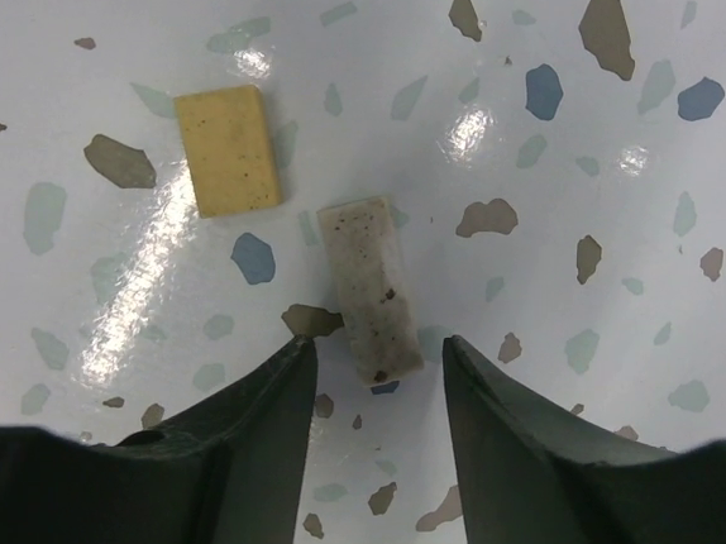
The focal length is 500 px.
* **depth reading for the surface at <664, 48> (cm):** 14.9
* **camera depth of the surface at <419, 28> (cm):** 14.4
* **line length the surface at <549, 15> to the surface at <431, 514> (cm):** 16.5
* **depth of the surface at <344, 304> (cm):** 14.4
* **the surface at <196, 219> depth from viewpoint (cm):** 14.8
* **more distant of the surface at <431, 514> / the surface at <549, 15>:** surface at <431, 514>
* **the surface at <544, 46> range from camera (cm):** 14.7
